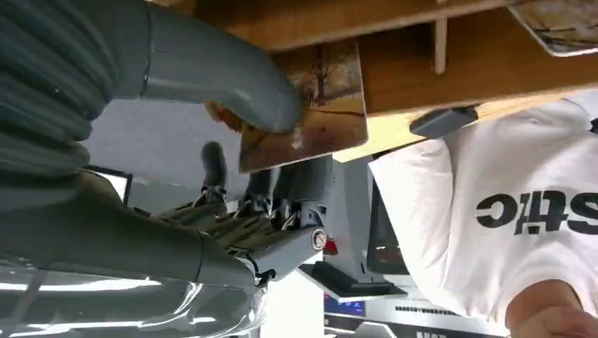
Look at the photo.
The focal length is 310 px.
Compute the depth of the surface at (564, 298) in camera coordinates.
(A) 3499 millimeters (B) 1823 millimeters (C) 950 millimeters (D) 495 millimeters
(D) 495 millimeters
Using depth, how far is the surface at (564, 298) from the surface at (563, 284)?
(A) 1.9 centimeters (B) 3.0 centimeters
(B) 3.0 centimeters
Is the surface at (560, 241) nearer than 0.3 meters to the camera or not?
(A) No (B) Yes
(A) No
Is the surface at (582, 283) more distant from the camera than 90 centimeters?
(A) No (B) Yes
(A) No
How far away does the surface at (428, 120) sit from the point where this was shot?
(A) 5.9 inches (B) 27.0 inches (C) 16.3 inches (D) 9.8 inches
(C) 16.3 inches
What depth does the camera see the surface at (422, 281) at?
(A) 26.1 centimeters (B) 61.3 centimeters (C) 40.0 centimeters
(B) 61.3 centimeters
